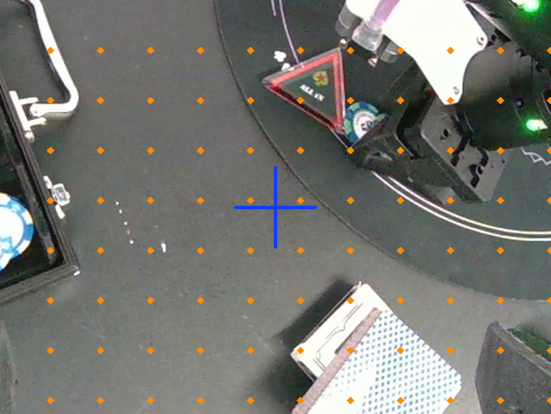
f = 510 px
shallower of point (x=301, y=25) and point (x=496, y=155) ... Point (x=496, y=155)
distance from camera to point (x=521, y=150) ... 16.5 inches
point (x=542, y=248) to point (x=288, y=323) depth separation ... 2.6 inches
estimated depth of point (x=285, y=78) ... 14.2 inches
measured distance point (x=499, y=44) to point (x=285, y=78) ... 5.6 inches
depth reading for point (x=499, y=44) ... 10.7 inches
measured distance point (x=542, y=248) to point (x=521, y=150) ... 3.1 inches
